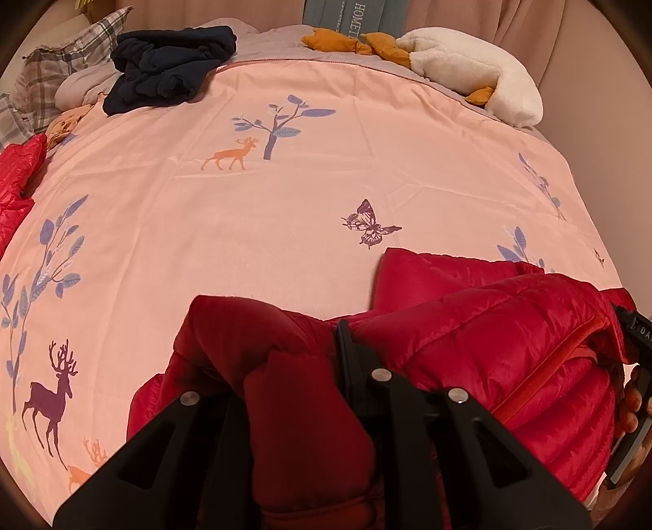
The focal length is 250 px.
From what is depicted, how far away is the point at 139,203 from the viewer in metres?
0.211

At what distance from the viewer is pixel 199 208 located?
0.217m

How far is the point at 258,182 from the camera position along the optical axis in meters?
0.247

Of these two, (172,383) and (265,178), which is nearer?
(172,383)

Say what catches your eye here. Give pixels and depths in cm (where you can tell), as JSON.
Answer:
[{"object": "pink bedspread", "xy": [306, 195], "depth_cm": 24.5}, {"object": "red quilted puffer jacket", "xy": [489, 326], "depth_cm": 10.7}, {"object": "dark navy garment", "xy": [171, 65]}]

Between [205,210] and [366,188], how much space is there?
16.9cm

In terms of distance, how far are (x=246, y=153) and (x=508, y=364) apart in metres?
0.318

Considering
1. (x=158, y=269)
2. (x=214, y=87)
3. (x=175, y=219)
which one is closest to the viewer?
(x=158, y=269)

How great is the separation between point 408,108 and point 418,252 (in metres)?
0.379

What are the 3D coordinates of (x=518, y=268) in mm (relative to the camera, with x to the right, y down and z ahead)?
(208, 3, 209)

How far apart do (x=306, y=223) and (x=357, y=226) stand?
0.047 meters

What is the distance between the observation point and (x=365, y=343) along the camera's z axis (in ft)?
0.351

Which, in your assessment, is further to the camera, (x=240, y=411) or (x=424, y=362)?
(x=424, y=362)

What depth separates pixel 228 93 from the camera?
387mm

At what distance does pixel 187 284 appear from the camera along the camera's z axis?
174mm

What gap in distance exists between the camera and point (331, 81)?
0.398m

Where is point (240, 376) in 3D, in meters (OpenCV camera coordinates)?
(-0.028, 0.037, 0.075)

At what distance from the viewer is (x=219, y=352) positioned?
80 mm
